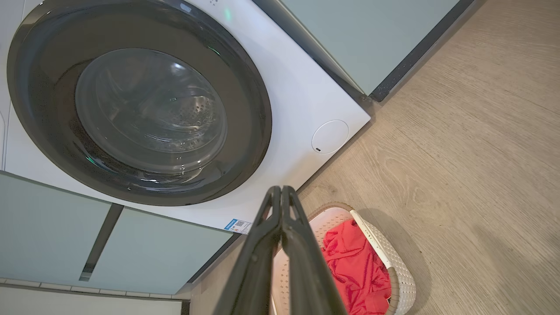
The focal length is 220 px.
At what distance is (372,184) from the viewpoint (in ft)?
1.827

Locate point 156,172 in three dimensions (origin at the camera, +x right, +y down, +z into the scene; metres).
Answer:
(-0.313, 0.039, 0.553)

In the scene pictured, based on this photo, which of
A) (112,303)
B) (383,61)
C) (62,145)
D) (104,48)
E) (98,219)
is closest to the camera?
(104,48)

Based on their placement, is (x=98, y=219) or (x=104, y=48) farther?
(x=98, y=219)

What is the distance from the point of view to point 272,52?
440mm

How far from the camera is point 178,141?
21.09 inches

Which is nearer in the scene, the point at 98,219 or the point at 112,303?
the point at 98,219

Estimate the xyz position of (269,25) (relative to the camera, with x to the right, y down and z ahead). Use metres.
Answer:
(-0.017, -0.255, 0.411)

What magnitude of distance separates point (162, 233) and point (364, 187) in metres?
0.657

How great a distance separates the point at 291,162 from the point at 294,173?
0.169ft

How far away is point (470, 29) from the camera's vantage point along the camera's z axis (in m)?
0.518

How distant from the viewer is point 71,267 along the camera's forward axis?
28.17 inches

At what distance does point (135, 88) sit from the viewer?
0.435 metres

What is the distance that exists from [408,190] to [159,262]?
882mm

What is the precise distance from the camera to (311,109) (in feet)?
1.773

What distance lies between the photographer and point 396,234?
0.466m

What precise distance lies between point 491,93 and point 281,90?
0.446 meters

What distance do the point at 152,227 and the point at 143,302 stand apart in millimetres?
574

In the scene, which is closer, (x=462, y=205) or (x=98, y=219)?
(x=462, y=205)

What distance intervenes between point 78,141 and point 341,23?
2.007 feet

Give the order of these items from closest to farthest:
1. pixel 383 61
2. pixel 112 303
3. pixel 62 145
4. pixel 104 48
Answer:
pixel 104 48 < pixel 62 145 < pixel 383 61 < pixel 112 303

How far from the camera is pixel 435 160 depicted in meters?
0.465

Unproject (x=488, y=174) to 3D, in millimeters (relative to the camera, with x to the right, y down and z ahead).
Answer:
(390, 32, 382)
